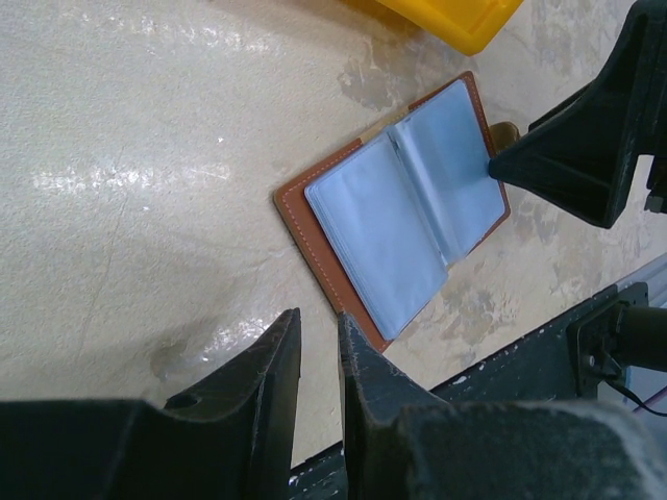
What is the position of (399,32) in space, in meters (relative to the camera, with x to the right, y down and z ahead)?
(0.034, -0.125, 0.228)

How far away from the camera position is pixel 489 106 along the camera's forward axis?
11.26 inches

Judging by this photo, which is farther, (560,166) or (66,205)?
(560,166)

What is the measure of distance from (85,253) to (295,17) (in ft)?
0.449

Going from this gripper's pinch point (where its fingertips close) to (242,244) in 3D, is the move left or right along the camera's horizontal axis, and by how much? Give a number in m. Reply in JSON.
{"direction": "left", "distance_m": 0.034}

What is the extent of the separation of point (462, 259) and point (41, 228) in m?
0.228

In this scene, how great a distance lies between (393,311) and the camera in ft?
0.701

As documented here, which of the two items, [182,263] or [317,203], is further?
[317,203]

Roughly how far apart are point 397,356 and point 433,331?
3.3 centimetres

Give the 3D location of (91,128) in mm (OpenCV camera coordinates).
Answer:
(-86, -43, 138)

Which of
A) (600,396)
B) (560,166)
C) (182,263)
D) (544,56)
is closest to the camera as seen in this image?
(182,263)

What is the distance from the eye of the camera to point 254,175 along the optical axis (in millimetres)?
177

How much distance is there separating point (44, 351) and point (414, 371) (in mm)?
186

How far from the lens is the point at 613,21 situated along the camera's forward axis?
1.394 ft

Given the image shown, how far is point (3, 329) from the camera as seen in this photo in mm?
125

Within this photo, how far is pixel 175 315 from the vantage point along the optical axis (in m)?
0.157

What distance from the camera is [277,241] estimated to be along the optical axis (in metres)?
0.184

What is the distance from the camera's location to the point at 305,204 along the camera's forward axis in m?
0.185

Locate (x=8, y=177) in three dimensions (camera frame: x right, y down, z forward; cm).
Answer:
(-10.3, -2.4, 12.5)

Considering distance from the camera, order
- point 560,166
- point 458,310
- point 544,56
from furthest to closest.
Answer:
point 544,56
point 458,310
point 560,166

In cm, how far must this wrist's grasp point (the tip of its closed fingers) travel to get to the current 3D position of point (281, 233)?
5.3

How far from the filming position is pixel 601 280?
0.426m

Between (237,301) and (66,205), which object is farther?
(237,301)

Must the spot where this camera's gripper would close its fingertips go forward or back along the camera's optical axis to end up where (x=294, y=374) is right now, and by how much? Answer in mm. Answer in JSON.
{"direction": "back", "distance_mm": 33}

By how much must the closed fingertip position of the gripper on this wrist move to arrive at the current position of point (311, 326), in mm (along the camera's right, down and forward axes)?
(-6, 11, 49)

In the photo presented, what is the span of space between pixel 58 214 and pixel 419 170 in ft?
0.552

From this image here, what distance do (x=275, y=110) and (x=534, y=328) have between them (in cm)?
27.6
